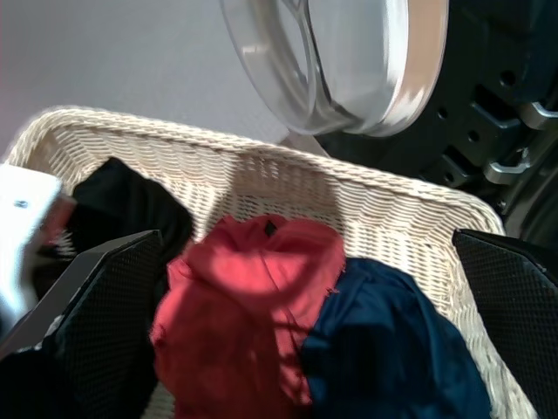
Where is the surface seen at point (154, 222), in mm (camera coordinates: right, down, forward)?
(-104, 11, 290)

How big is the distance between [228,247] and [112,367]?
0.224 m

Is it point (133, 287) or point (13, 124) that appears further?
point (13, 124)

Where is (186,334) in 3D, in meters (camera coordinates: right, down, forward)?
(-0.065, 0.090, 0.244)

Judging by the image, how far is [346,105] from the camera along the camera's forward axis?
0.323 metres

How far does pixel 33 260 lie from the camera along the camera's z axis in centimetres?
18.0

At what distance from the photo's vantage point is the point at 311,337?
245 mm

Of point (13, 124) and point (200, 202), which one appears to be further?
point (13, 124)

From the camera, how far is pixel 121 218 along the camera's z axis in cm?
27.5

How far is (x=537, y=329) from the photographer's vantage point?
0.072 metres

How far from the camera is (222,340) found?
242 millimetres

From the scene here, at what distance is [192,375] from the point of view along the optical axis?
23.8 centimetres

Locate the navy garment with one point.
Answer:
(384, 349)

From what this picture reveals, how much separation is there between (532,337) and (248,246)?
0.808 feet

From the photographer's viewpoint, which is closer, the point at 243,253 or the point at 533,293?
the point at 533,293

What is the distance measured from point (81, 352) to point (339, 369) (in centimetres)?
20.4

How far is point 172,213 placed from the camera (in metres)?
0.300

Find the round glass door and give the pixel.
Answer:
(349, 62)

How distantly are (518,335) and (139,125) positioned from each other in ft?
1.043
